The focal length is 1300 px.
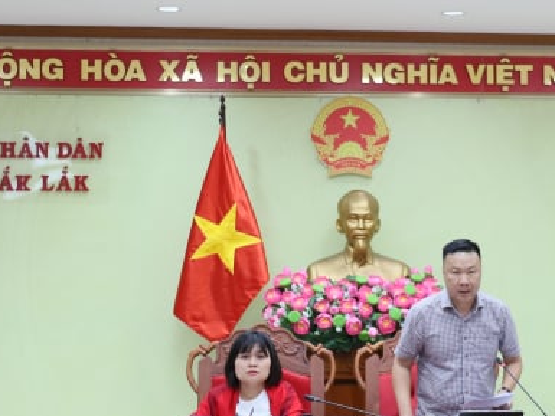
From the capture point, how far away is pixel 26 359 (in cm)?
713

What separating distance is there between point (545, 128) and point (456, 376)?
2.54m

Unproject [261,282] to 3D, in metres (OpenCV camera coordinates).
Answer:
(-0.08, 0.41, 7.07)

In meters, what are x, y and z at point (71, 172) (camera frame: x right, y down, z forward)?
(-1.12, -0.19, 7.22)

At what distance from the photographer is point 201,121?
23.8ft

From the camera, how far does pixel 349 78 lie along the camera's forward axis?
23.9 feet

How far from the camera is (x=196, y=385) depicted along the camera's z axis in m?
6.98

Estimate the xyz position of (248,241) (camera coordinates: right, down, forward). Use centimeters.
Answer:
(-15, 18, 705)

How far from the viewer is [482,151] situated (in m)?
7.30

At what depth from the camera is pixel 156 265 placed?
7.22 m

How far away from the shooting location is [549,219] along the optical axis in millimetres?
7292

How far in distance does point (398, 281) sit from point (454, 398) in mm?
1647

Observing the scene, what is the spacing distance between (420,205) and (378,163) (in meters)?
0.33

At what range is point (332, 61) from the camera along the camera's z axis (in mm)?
7299

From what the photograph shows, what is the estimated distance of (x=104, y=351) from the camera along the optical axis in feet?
23.5

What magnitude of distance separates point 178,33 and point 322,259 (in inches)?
57.9

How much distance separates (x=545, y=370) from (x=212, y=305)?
1909 millimetres

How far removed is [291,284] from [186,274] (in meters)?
0.58
